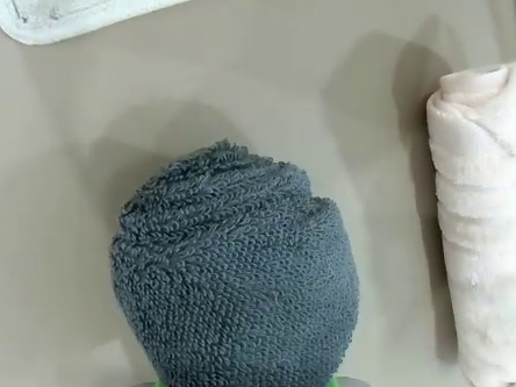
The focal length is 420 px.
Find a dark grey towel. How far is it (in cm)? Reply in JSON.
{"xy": [236, 285], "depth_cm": 10.0}
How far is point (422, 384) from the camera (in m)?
0.256
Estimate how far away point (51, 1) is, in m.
0.115
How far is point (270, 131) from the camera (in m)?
0.168
